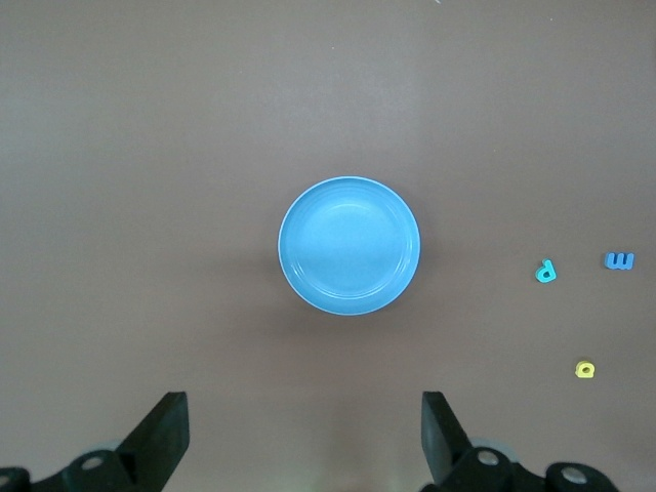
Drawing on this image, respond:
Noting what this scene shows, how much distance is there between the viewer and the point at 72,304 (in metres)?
0.60

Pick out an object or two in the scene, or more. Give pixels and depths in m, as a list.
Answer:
- blue plate (349, 247): 0.567 m

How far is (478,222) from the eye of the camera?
56.5 cm

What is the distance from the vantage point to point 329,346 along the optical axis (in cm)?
60.6

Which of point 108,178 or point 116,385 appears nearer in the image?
point 108,178

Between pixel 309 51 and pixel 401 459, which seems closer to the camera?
pixel 309 51

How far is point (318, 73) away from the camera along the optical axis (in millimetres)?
529

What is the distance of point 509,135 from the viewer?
54.1cm

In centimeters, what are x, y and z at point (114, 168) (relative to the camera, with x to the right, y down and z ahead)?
(-30.7, -11.6, 55.9)

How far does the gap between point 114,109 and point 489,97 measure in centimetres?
51.2

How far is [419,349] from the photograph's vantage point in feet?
1.98

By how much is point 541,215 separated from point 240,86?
45.6 cm

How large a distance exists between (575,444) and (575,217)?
369 mm

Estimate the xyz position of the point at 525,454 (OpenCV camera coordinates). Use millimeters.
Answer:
(315, 331, 639)

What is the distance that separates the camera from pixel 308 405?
24.68 inches

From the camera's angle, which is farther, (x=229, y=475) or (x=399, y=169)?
(x=229, y=475)

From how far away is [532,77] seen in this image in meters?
0.53

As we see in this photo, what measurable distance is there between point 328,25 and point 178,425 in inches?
20.47
